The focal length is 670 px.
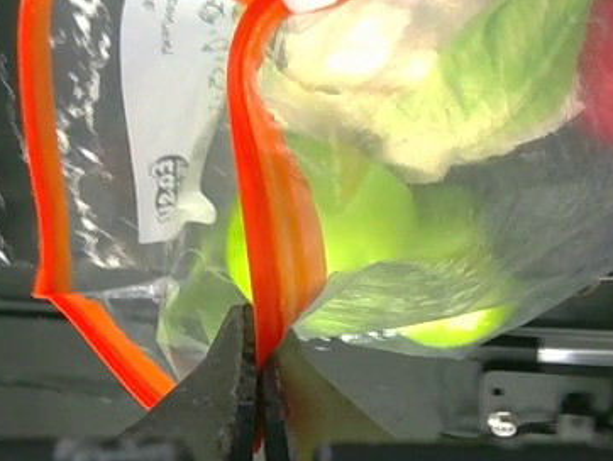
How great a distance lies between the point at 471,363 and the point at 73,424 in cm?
30.8

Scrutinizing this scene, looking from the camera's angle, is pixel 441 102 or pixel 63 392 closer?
pixel 441 102

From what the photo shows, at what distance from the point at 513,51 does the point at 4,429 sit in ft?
1.634

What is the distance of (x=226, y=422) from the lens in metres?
0.083

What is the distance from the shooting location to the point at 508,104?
219 millimetres

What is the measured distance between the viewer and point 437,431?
41.5 cm

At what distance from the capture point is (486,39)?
216 mm

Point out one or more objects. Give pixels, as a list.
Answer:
- orange zip strip [258, 163]

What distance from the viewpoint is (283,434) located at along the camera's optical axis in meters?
0.080

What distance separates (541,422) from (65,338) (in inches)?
12.75

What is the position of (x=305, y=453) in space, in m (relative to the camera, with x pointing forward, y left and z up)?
(0.072, 0.000, -0.024)

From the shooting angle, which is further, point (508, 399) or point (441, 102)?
point (508, 399)

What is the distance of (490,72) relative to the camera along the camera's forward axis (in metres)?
0.216

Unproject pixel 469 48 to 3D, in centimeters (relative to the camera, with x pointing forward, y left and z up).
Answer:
(21.6, -5.2, 5.8)

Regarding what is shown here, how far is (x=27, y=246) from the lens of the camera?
17.75 inches

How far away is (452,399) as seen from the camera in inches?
15.96
